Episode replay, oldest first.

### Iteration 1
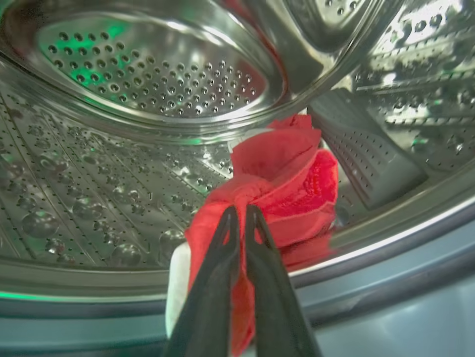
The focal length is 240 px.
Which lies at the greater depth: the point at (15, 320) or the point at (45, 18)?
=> The point at (45, 18).
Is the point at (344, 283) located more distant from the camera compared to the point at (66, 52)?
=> No.
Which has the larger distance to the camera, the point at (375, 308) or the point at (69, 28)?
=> The point at (69, 28).

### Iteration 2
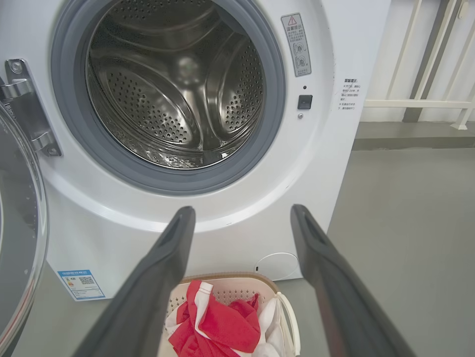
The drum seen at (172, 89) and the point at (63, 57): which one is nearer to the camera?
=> The point at (63, 57).
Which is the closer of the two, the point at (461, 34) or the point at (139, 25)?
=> The point at (139, 25).

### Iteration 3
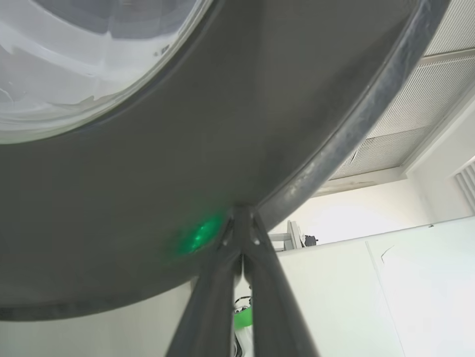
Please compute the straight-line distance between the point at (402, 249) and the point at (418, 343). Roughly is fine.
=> 20 in.
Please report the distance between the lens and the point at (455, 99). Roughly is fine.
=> 85 in.
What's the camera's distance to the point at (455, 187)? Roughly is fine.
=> 93 in.
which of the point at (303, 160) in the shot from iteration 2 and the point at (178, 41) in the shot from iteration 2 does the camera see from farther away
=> The point at (178, 41) in the shot from iteration 2.
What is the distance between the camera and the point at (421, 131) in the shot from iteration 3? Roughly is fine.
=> 100 in.
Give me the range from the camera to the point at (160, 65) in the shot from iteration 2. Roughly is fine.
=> 25 in.
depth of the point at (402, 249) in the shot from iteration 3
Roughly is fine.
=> 56 in.
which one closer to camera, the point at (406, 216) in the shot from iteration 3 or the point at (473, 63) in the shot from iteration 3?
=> The point at (473, 63) in the shot from iteration 3.
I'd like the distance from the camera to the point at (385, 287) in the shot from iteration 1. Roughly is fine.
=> 5 in.
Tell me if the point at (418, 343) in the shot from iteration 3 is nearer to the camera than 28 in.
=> No.
